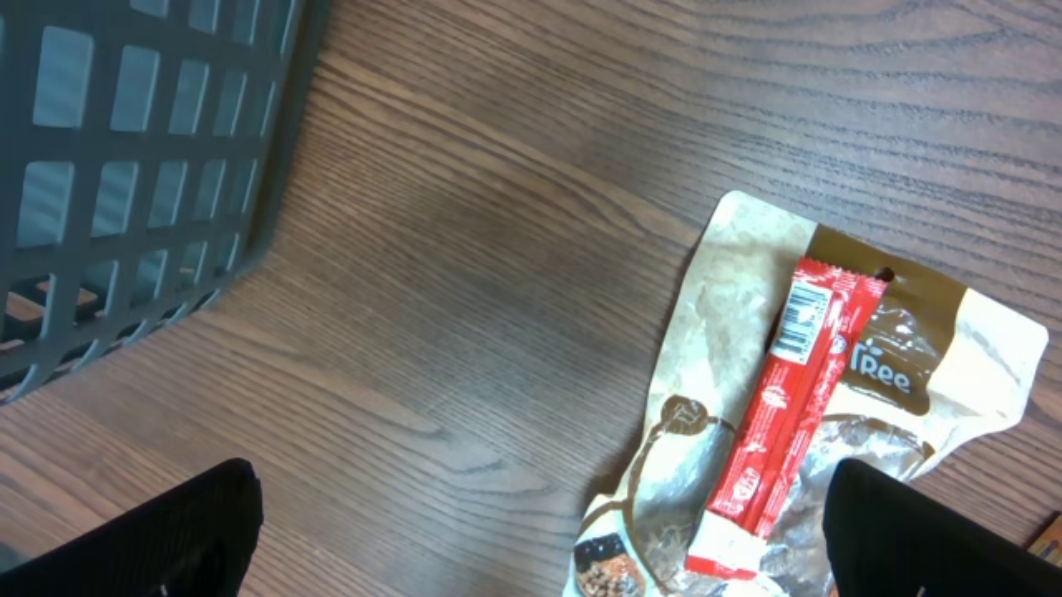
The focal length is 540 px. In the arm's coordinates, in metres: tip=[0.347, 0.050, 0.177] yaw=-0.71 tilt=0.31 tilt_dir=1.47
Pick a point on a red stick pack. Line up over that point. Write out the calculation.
Red stick pack: at (835, 296)
Where the gripper would land: (597, 296)
Error right in the picture ≈ 0.097 m
Error up in the picture ≈ 0.013 m
Picture right, in the arm's axes = (cos(yaw), sin(yaw)) = (cos(-0.71), sin(-0.71)) = (0.758, -0.652)
Picture up, in the arm's axes = (-sin(yaw), cos(yaw)) = (0.652, 0.758)
Move = error right × picture right + error up × picture up = 0.097 × (0.758, -0.652) + 0.013 × (0.652, 0.758) = (0.082, -0.053) m
Target = tip + move = (0.347, 0.050) + (0.082, -0.053) = (0.429, -0.003) m
Length of the move = √(0.082² + (-0.053)²) = 0.098 m
Lined up before the move (within 0.02 m)? 0.098 ≥ 0.02, so no
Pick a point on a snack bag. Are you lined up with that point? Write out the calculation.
Snack bag: at (946, 354)
Where the gripper would land: (597, 296)
Error right in the picture ≈ 0.151 m
Error up in the picture ≈ -0.013 m
Picture right, in the arm's axes = (cos(yaw), sin(yaw)) = (cos(-0.71), sin(-0.71)) = (0.758, -0.652)
Picture up, in the arm's axes = (-sin(yaw), cos(yaw)) = (0.652, 0.758)
Move = error right × picture right + error up × picture up = 0.151 × (0.758, -0.652) + (-0.013) × (0.652, 0.758) = (0.106, -0.108) m
Target = tip + move = (0.347, 0.050) + (0.106, -0.108) = (0.453, -0.058) m
Length of the move = √(0.106² + (-0.108)²) = 0.151 m
Lined up (within 0.02 m)? 0.151 ≥ 0.02, so no
